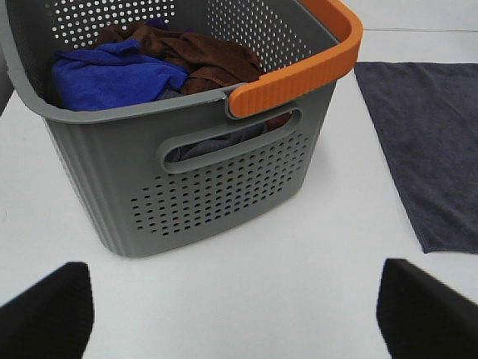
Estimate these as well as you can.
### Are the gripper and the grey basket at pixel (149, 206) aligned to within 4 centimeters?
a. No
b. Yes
a

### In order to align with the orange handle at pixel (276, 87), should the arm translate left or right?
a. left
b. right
b

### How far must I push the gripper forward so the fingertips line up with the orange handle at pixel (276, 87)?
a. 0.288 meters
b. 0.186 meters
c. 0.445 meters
b

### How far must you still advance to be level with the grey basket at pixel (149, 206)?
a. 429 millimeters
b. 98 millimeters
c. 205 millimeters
c

